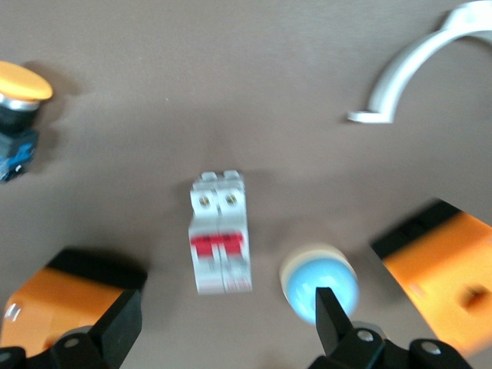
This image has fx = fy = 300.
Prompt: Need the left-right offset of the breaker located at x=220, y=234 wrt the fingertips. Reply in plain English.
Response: 0.2 inches left to line up with the breaker located at x=220, y=234.

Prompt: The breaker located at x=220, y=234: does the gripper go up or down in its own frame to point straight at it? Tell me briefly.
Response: It's up in the gripper's frame.

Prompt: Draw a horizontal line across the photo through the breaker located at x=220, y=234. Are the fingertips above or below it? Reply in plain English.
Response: In the photo, the fingertips are below the breaker located at x=220, y=234.

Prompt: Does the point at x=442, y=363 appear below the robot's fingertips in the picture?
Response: Yes.

